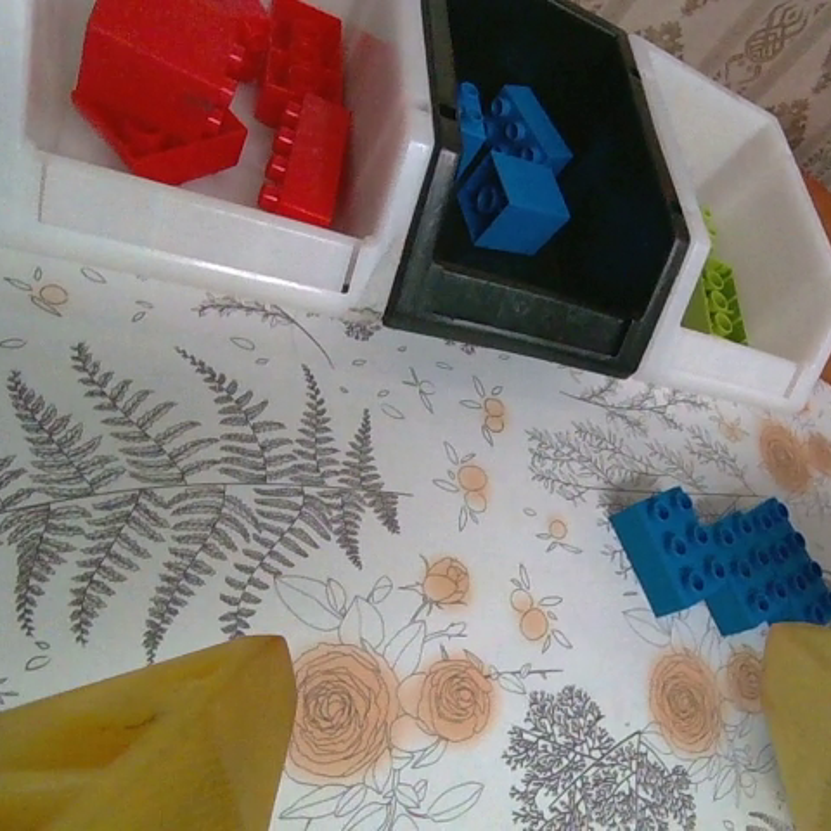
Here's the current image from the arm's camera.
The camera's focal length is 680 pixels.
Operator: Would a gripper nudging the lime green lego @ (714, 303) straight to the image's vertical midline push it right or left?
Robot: left
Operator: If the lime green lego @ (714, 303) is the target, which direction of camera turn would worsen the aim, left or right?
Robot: left
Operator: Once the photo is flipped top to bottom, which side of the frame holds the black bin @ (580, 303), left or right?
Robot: right
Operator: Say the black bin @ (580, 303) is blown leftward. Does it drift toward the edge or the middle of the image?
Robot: the middle
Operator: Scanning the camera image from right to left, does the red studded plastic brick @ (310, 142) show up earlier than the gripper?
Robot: no
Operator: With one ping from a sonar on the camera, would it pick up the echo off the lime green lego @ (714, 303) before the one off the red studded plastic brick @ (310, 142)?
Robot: no
